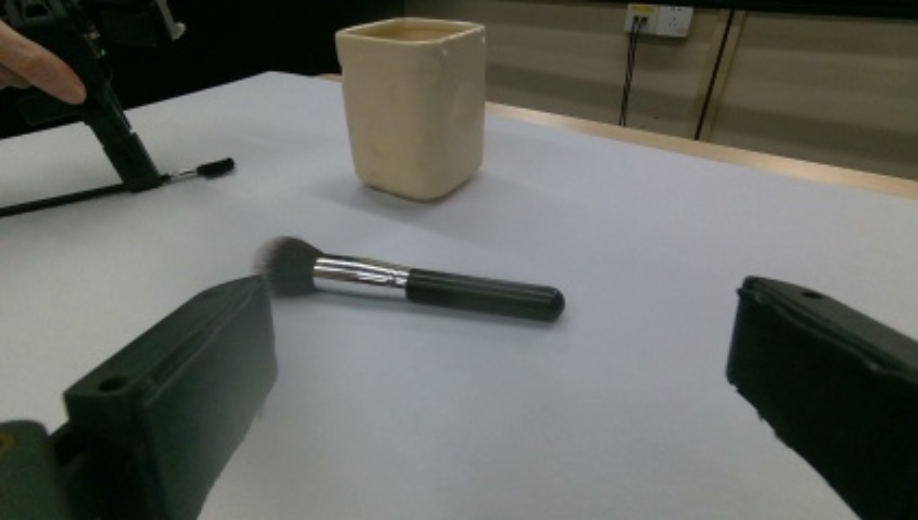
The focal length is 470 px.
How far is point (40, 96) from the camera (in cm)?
29.6
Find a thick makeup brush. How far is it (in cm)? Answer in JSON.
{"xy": [302, 271], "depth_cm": 25.3}
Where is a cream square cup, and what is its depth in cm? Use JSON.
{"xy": [412, 59], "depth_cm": 28.0}
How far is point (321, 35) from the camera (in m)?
1.064
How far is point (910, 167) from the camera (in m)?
1.183
